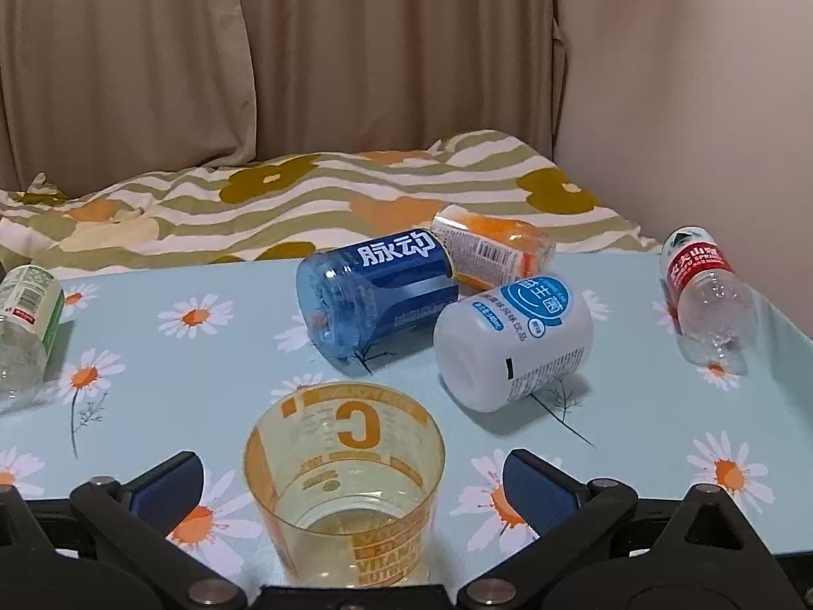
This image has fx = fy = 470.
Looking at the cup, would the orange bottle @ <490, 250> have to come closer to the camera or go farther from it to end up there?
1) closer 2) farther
1
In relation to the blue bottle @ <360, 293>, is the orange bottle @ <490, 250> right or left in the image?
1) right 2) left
1
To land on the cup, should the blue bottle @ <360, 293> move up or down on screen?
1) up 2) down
2
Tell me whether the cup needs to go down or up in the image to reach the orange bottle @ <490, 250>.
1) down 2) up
2
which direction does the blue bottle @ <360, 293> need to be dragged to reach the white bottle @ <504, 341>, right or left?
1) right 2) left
1
